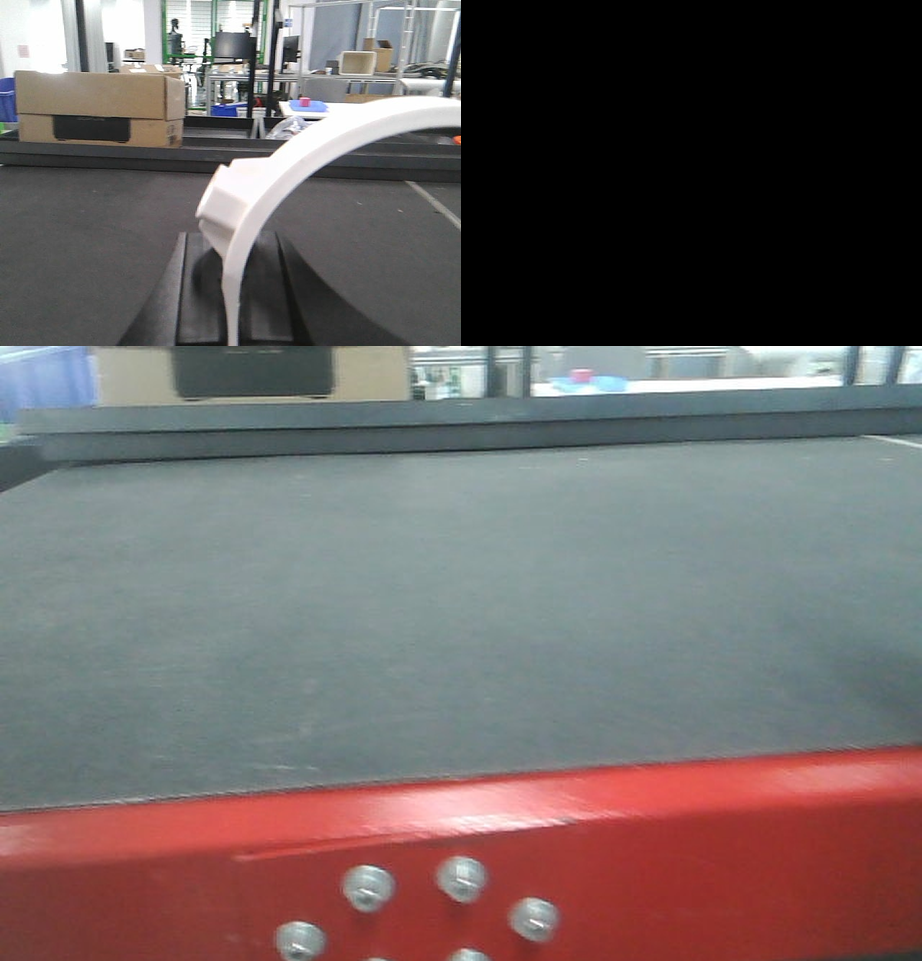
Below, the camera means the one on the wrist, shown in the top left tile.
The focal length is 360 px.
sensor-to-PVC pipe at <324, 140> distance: 81 mm
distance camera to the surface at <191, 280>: 87 mm
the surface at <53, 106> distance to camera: 1067 mm
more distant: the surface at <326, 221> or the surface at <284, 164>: the surface at <326, 221>
